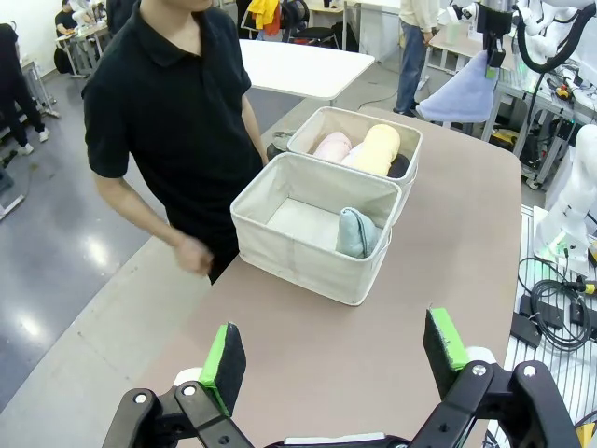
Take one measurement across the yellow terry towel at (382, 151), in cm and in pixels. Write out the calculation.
Real size ≈ 8.2 cm
Endpoints: (363, 142), (394, 158)
Apparent size = √((394 − 363)² + (158 − 142)²) = 35 px
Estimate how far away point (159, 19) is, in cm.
49.7
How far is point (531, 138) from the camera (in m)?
2.204
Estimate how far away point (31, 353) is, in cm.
137.4
